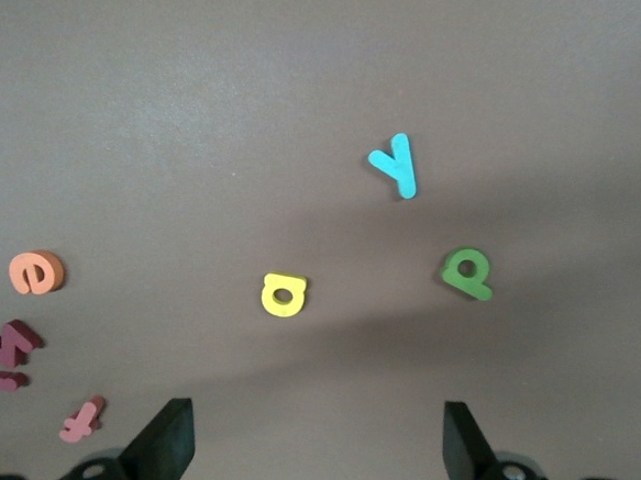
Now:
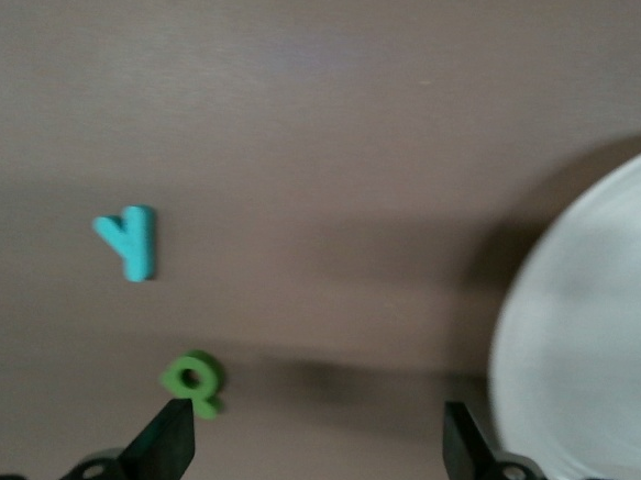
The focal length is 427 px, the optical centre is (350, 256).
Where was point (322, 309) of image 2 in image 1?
[558, 178]
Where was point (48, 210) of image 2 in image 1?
[320, 163]
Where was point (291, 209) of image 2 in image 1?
[520, 102]
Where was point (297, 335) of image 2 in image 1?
[542, 207]
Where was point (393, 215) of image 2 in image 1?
[601, 83]
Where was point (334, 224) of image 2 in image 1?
[556, 104]
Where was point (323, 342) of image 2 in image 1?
[564, 206]
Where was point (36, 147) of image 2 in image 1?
[302, 113]
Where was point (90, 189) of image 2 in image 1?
[352, 134]
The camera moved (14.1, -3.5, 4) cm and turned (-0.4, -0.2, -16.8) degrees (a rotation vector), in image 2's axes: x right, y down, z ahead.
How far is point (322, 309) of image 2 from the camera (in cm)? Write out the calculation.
Match in image 1: (558, 178)
Lens distortion: small
With the camera's turn undone = (558, 178) rotated by (0.4, 0.2, 16.8) degrees = (574, 239)
Disparity in x = 574 − 322 = 252 px
Pixels from centre = 574 − 350 = 224 px
Depth = (focal length × move right − pixels from centre × move ahead) / disparity = (427 × 14.1 − 224 × 4) / 252 = (6020.7 − 896) / 252 = 5124.7 / 252 = 20.3 cm
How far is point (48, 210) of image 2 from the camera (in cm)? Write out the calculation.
Match in image 1: (320, 163)
Lens distortion: small
With the camera's turn undone = (320, 163) rotated by (0.4, 0.2, 16.8) degrees = (350, 155)
Disparity in x = 350 − 48 = 302 px
Pixels from centre = 350 − 350 = 0 px
Depth = (focal length × move right − pixels from centre × move ahead) / disparity = (427 × 14.1 − 0 × 4) / 302 = (6020.7 − 0) / 302 = 6020.7 / 302 = 19.9 cm
